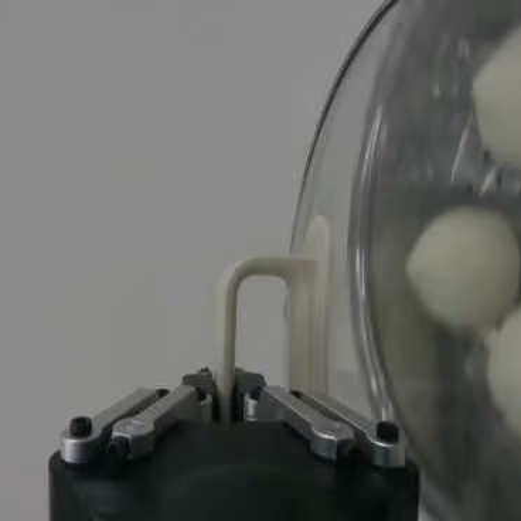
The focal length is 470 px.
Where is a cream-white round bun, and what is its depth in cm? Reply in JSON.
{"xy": [463, 266], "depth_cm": 28.5}
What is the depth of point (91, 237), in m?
0.553
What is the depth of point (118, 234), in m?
0.554
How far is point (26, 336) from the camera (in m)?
0.549
